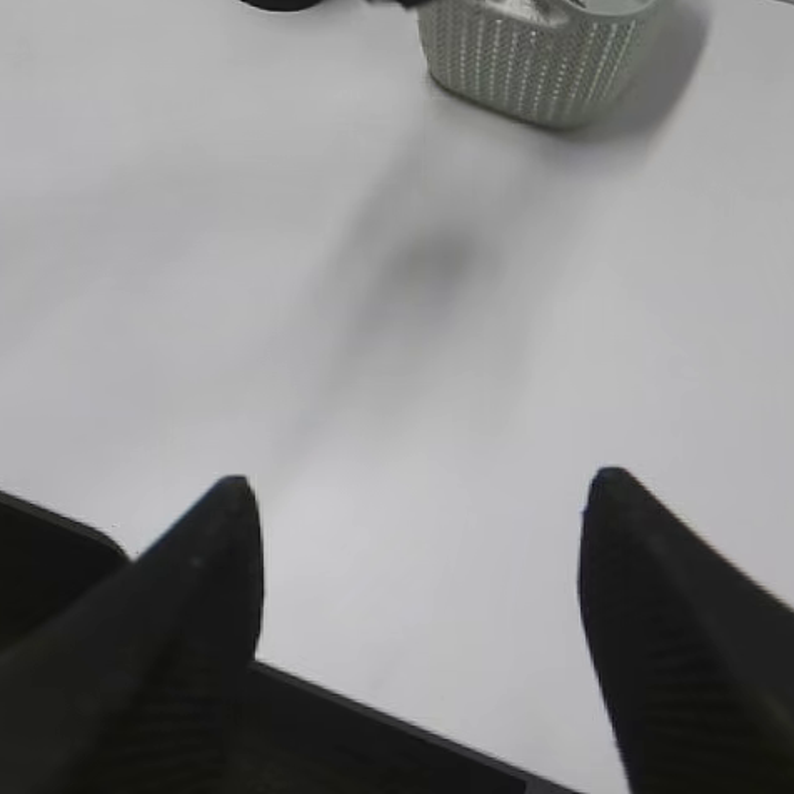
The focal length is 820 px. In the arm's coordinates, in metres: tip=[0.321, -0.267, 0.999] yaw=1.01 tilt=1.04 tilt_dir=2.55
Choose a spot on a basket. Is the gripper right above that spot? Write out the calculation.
Basket: pixel (531, 69)
Going straight down, the gripper lands at: (387, 783)
Gap right in the picture ≈ 0.075 m
Gap up in the picture ≈ 0.362 m
Picture right, in the arm's axes = (cos(yaw), sin(yaw)) = (cos(1.01), sin(1.01)) = (0.532, 0.847)
Picture up, in the arm's axes = (-sin(yaw), cos(yaw)) = (-0.847, 0.532)
Move = gap right × picture right + gap up × picture up = 0.075 × (0.532, 0.847) + 0.362 × (-0.847, 0.532) = (-0.267, 0.256) m
New position = tip + move = (0.321, -0.267) + (-0.267, 0.256) = (0.054, -0.011) m
Length of the move = √((-0.267)² + 0.256²) = 0.370 m
Lined up (within 0.02 m)? 0.370 ≥ 0.02, so no
